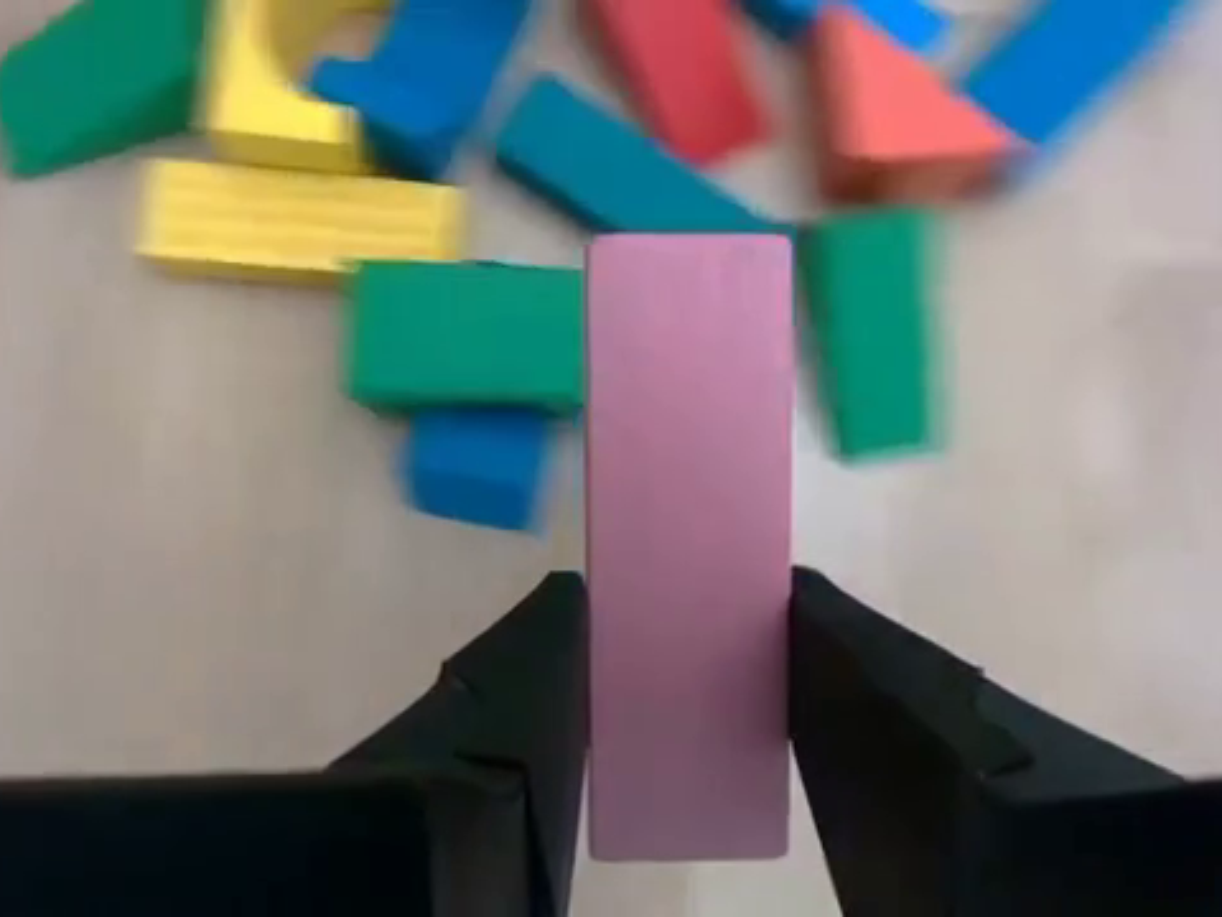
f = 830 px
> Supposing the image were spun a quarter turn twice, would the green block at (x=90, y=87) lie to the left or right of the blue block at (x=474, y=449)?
right
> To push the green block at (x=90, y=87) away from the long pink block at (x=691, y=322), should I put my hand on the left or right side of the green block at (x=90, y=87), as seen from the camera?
right
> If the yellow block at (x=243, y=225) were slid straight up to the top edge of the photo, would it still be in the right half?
no
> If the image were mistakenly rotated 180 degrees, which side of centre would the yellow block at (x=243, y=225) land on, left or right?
right
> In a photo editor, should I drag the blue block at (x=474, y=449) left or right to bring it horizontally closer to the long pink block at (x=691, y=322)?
right
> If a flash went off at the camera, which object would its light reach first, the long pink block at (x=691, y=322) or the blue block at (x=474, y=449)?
the long pink block
